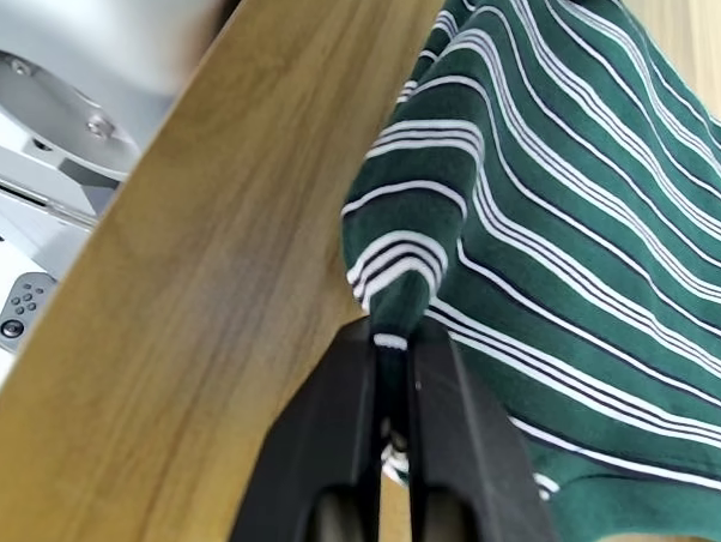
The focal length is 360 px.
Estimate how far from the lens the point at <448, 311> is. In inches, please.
4.8 inches
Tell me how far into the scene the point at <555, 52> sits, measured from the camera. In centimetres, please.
17.3 centimetres
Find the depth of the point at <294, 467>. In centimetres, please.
5.7 centimetres
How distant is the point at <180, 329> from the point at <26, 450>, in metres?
0.036 metres
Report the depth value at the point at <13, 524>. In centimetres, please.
6.3 centimetres
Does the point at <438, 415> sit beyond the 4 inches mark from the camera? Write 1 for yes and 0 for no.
0
